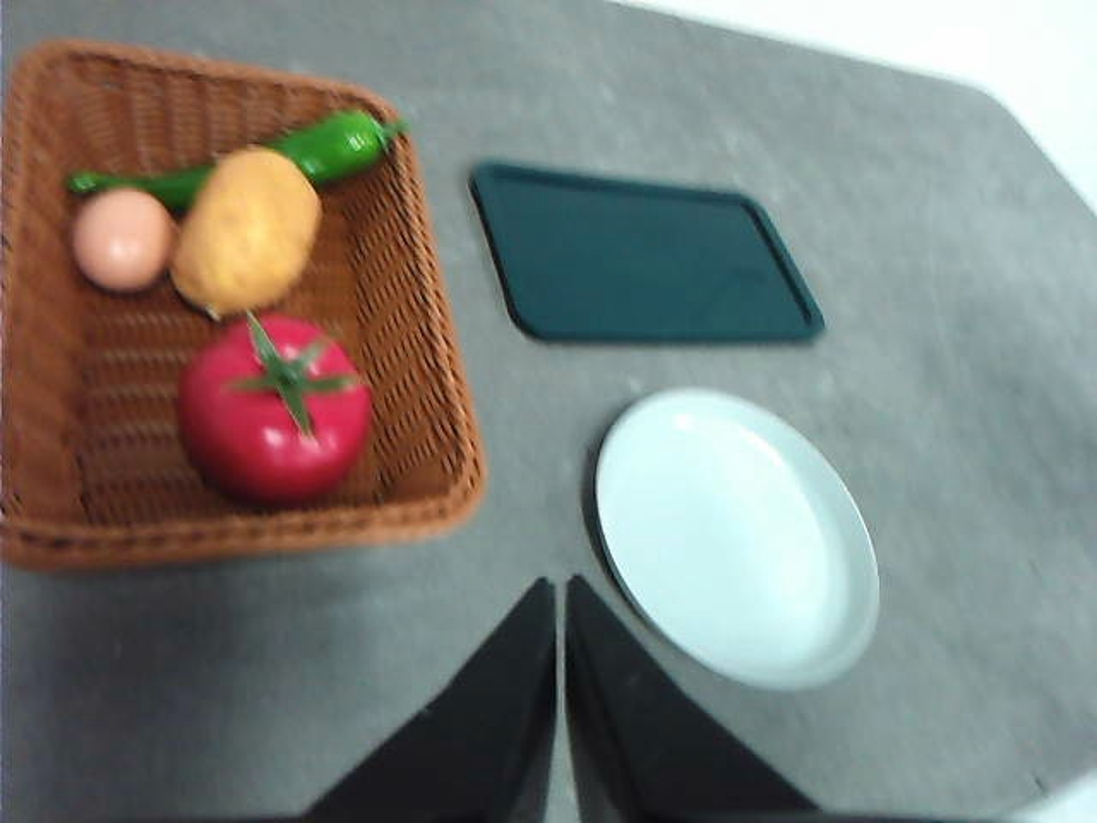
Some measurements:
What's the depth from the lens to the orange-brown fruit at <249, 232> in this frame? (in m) 0.366
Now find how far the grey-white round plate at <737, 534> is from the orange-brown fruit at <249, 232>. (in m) 0.316
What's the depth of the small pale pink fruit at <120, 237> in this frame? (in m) 0.365
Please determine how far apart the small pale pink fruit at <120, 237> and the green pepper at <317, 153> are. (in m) 0.113
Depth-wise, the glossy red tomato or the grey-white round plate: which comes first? glossy red tomato
